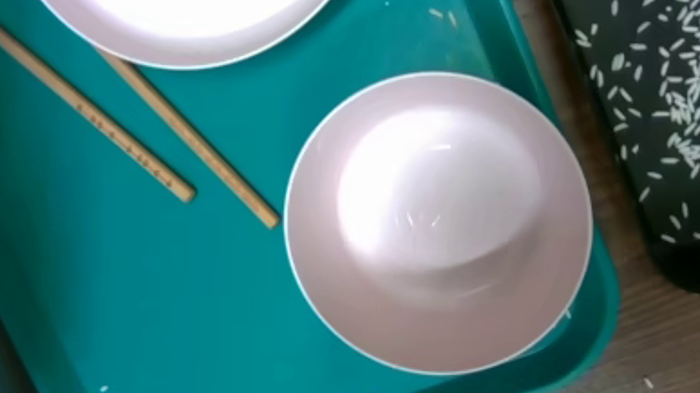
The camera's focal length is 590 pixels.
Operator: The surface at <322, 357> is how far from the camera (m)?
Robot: About 0.301 meters.
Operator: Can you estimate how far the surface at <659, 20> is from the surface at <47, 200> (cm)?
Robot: Around 31.3 centimeters.
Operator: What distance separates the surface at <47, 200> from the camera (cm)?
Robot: It's 32.5 centimeters away.
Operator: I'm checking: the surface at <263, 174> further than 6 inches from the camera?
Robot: Yes
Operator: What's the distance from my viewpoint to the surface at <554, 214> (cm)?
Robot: I'd say 24.2 centimeters.
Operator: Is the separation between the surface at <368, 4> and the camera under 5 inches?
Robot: No
